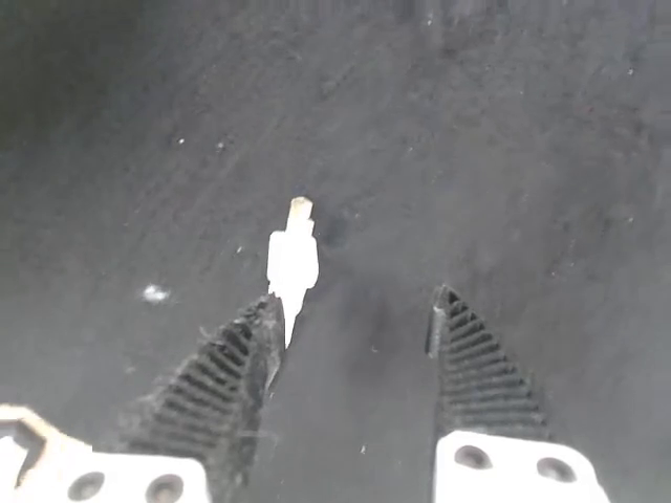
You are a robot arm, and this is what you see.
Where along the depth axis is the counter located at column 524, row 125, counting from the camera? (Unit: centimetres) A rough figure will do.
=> Roughly 15 centimetres from the viewpoint.
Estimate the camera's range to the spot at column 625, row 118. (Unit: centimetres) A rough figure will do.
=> Roughly 15 centimetres from the viewpoint.
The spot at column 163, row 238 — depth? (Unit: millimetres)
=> Close to 151 millimetres.
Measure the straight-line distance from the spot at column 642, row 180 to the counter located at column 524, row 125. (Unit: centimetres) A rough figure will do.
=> Around 5 centimetres.
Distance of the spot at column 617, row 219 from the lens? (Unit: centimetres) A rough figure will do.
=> Close to 17 centimetres.
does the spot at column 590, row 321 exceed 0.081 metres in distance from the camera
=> Yes
